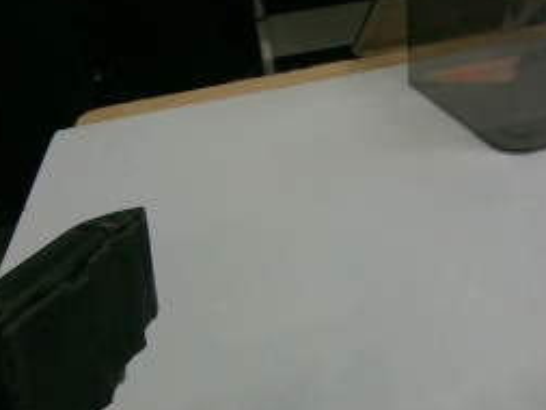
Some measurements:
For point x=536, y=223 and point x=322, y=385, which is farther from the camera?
point x=536, y=223
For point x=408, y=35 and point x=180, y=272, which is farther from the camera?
point x=408, y=35
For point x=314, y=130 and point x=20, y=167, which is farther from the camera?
point x=20, y=167
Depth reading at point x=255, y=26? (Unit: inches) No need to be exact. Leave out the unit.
67
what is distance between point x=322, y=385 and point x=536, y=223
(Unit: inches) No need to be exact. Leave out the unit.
6
